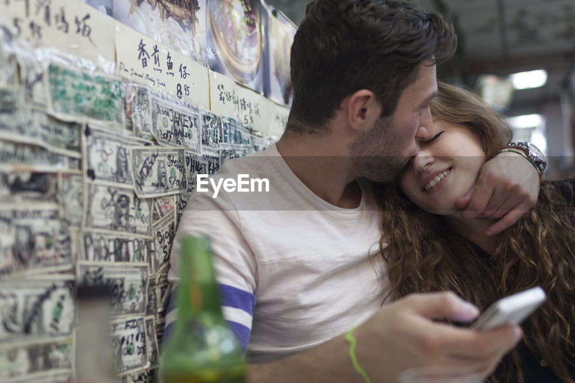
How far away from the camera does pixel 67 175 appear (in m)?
0.94

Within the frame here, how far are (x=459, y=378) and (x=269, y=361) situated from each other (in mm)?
704

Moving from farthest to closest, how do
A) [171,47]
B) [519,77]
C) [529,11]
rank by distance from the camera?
[519,77]
[529,11]
[171,47]

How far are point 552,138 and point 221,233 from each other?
11575 mm

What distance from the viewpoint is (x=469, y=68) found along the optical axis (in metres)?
8.19

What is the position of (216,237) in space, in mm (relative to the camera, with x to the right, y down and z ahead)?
(-162, 104, 1214)

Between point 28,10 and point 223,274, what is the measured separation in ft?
2.08

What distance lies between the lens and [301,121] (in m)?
1.50

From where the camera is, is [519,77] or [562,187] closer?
[562,187]

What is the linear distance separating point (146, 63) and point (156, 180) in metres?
0.27

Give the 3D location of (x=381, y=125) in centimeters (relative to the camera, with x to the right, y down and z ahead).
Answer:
(25, -18, 143)

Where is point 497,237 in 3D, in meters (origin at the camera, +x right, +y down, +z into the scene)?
(0.61, 0.13, 1.54)

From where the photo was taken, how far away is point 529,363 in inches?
56.2

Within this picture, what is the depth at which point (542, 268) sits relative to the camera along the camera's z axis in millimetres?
1421

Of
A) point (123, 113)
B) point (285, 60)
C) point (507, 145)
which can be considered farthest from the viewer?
point (285, 60)

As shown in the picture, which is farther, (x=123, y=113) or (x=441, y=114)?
(x=441, y=114)

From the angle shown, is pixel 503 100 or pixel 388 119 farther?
pixel 503 100

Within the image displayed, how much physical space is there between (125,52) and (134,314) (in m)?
0.55

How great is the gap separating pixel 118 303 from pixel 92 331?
52 cm

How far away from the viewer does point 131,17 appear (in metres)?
1.17

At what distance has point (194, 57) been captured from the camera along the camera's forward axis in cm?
143

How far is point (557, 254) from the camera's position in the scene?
143 centimetres

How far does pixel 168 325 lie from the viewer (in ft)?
3.70
